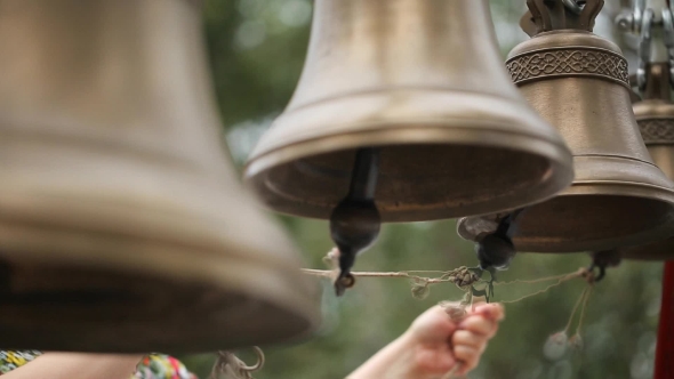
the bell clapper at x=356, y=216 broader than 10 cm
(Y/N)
N
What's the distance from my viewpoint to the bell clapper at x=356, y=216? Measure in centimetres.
150.5
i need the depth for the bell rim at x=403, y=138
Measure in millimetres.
1388
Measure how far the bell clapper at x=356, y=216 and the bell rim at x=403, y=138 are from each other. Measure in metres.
0.145
